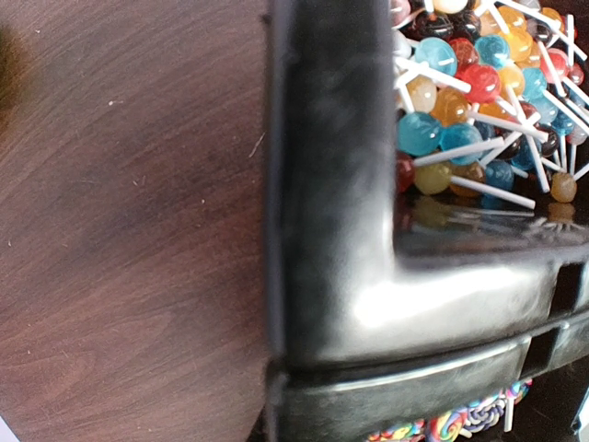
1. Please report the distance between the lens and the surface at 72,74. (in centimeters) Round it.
I'd estimate 15 cm.
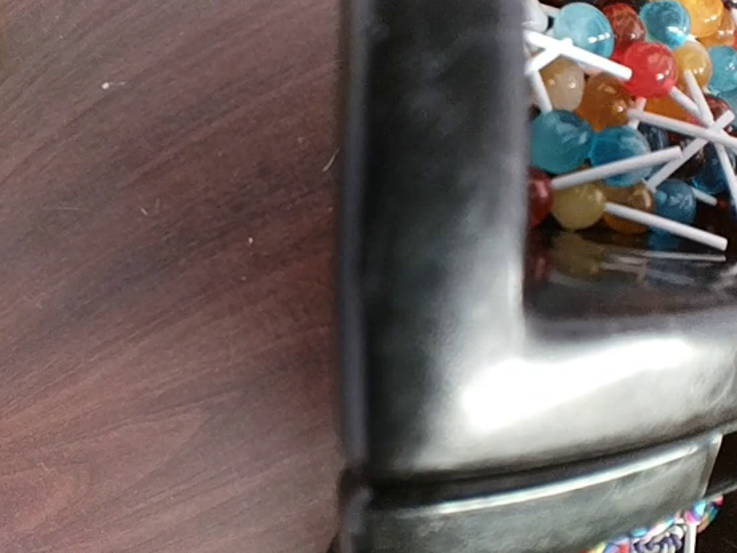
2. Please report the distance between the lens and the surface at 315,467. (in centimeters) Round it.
I'd estimate 17 cm.
